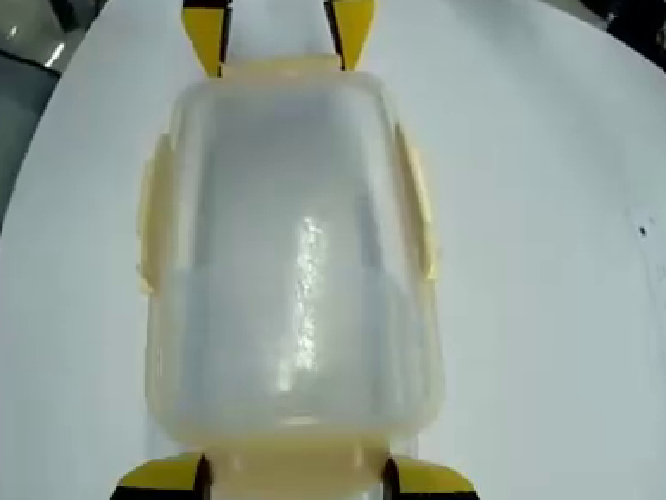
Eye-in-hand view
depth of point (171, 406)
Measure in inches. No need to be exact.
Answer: 6
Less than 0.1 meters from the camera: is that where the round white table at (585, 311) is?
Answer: No
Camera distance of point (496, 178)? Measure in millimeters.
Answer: 267
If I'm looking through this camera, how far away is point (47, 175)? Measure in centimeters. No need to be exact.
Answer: 23
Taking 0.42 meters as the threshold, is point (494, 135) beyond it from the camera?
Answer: No
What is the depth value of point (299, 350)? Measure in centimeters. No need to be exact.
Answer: 17
